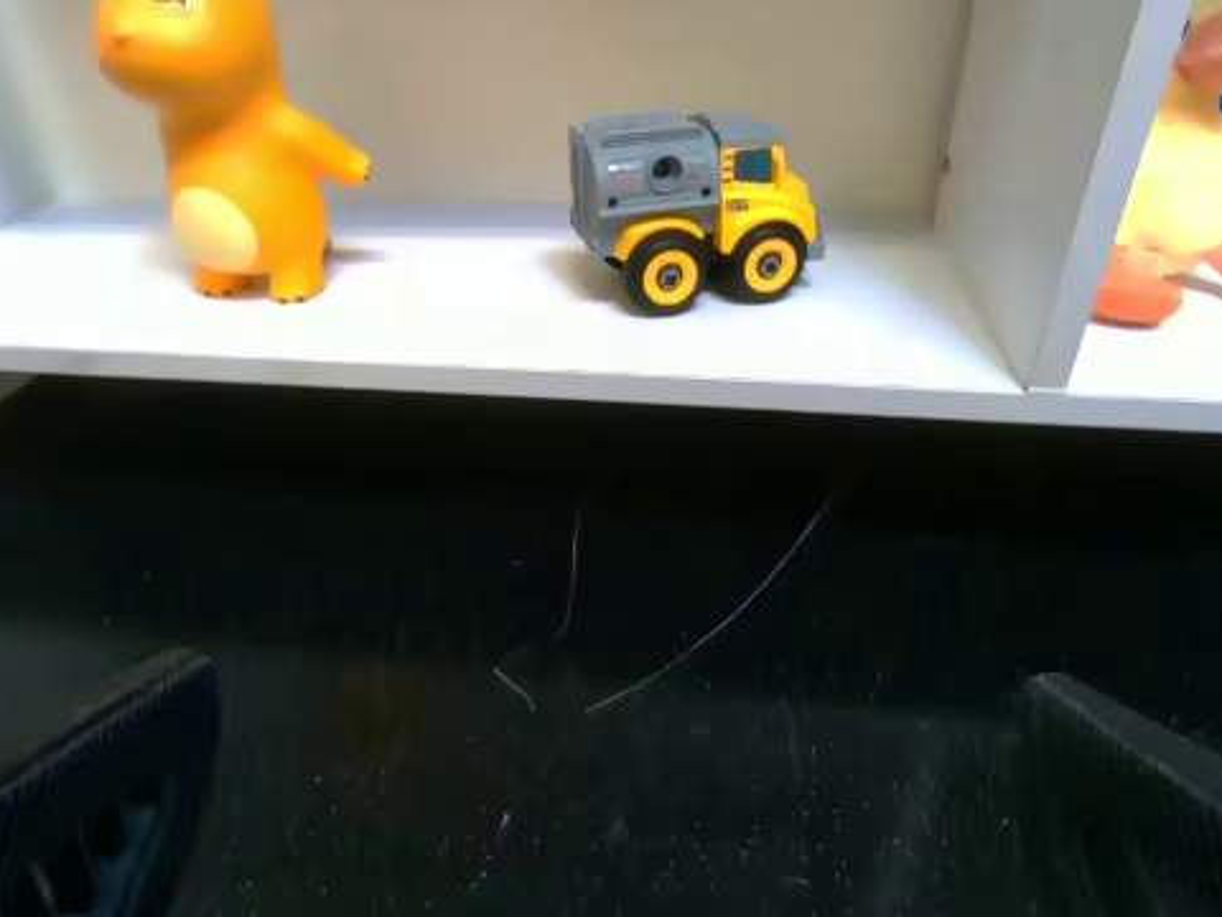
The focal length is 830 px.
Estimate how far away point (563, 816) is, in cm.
25.1
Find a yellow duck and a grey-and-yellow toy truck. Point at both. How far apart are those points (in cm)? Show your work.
Yellow duck: at (1190, 189), depth: about 31.0 cm
Grey-and-yellow toy truck: at (686, 187), depth: about 31.3 cm
Gap in the image plane: about 19.1 cm
Depth gap = 31.3 - 31.0 = 0.3 cm
Straight-line distance = sqrt(gap in the image plane^2 + depth gap^2) = sqrt(19.1^2 + 0.3^2) = 19.1 cm
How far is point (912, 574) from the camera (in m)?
0.334
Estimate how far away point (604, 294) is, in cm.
35.7
